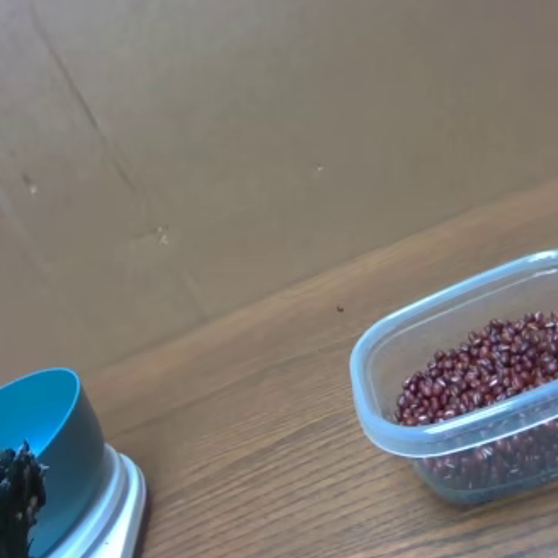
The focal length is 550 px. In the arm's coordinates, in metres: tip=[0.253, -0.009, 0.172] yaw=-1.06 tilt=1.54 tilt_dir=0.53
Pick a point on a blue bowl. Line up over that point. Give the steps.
Blue bowl: pixel (39, 412)
Where the gripper would land: below the image
Offset right in the image ≈ -0.286 m
Offset up in the image ≈ 0.268 m
Image right, in the arm's axes = (cos(yaw), sin(yaw)) = (cos(-1.06), sin(-1.06)) = (0.489, -0.872)
Image up, in the arm's axes = (-sin(yaw), cos(yaw)) = (0.872, 0.489)
Move = offset right * image right + offset up * image up = -0.286 * (0.489, -0.872) + 0.268 * (0.872, 0.489) = (0.094, 0.380) m
New position = tip + move = (0.253, -0.009) + (0.094, 0.380) = (0.347, 0.371) m
Distance to move = sqrt(0.094^2 + 0.380^2) = 0.391 m
Already lined up (within 0.02 m)? 0.391 >= 0.02, so no
